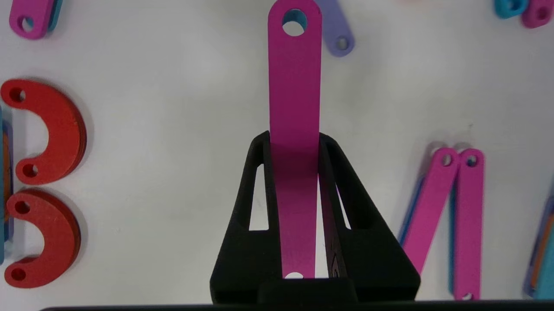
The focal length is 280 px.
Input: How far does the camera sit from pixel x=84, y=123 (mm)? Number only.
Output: 194
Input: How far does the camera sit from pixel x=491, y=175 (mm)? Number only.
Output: 219
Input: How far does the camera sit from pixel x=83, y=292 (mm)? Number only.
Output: 210
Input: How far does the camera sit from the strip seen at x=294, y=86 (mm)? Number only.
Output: 110
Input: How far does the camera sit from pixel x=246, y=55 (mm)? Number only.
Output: 197
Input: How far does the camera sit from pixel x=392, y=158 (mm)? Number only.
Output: 213
